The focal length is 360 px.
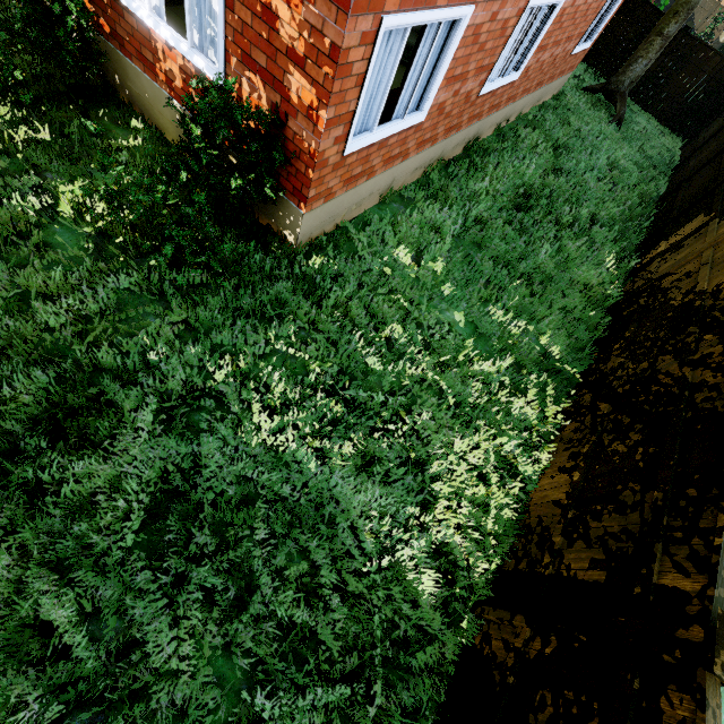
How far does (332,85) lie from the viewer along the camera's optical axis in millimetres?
3564

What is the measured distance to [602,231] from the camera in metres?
8.51

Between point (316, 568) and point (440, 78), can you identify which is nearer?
point (316, 568)

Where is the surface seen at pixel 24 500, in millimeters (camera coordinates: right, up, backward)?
(-2884, -1184, -3092)

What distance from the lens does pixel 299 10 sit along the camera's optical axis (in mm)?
3328

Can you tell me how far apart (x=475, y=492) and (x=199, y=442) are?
3.34 meters

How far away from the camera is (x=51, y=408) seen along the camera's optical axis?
3.50 metres

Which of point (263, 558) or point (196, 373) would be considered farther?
point (196, 373)

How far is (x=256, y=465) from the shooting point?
387 cm

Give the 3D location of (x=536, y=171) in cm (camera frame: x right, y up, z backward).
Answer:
(441, 480, -912)

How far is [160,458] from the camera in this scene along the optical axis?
3621 millimetres

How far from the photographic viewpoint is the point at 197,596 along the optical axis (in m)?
3.08

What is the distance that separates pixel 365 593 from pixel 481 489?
6.02 ft

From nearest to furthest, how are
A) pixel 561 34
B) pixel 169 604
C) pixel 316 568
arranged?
pixel 169 604, pixel 316 568, pixel 561 34

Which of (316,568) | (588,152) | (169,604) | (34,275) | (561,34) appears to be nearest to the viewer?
(169,604)

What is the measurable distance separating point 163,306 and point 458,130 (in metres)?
6.59

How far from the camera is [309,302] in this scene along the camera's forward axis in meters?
4.93

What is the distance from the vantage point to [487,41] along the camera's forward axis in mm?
5469

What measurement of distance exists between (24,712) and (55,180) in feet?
18.1

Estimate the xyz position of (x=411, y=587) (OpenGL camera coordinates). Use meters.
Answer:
(0.51, -2.35, -3.76)

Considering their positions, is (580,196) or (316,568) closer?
(316,568)

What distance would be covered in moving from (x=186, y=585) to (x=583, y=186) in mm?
11115

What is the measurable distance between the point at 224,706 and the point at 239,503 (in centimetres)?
155
